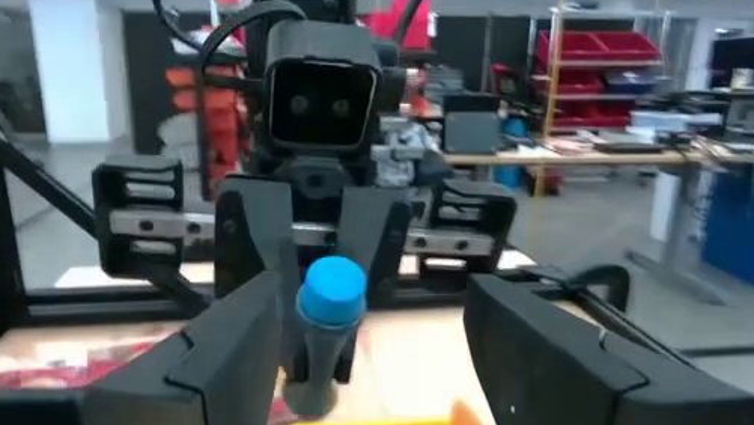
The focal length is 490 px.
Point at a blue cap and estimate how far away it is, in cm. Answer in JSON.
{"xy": [333, 287], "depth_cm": 12.3}
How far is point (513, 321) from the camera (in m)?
0.082
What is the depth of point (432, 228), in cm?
22.6
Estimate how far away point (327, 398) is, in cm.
14.8
